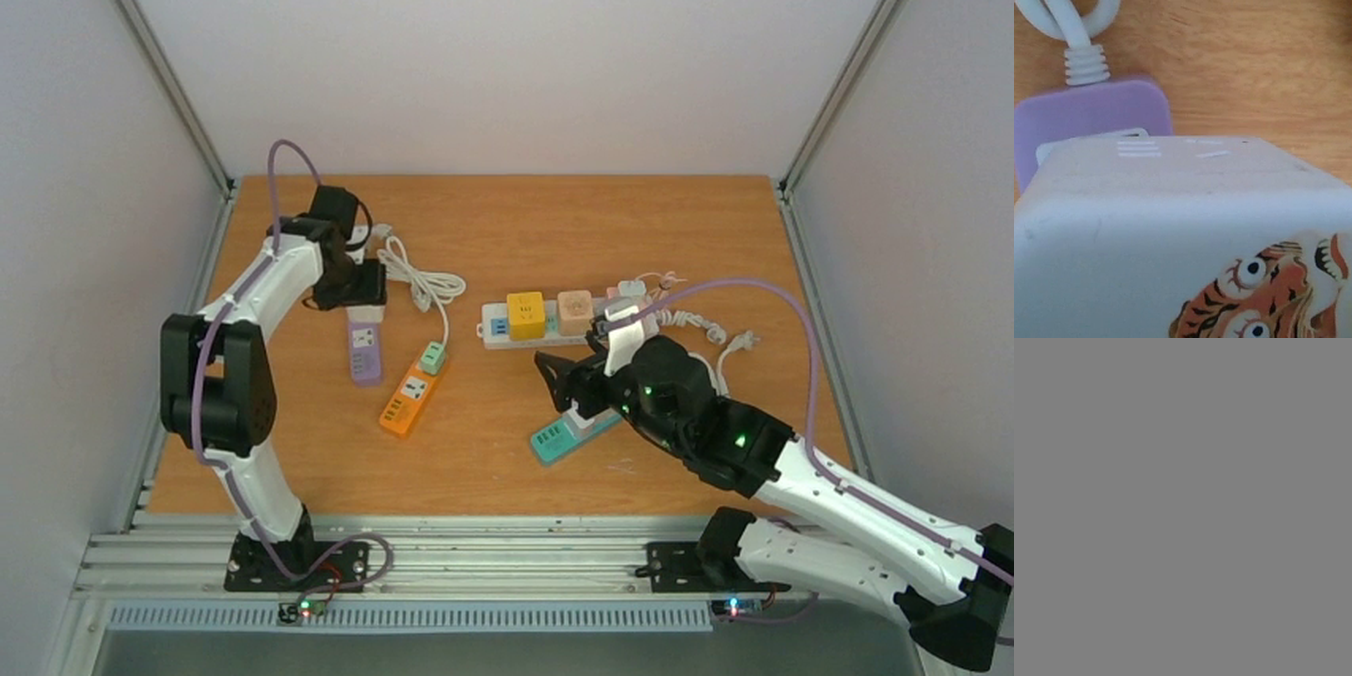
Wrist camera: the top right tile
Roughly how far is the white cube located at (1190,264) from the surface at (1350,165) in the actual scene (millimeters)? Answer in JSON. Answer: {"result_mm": 137}
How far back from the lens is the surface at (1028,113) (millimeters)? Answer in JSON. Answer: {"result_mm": 142}
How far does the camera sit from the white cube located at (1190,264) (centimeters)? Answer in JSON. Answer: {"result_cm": 6.7}
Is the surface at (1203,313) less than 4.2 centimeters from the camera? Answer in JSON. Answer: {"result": false}
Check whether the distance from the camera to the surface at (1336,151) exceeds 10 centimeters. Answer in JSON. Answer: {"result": true}
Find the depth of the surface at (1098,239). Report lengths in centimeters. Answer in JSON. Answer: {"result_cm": 6.5}
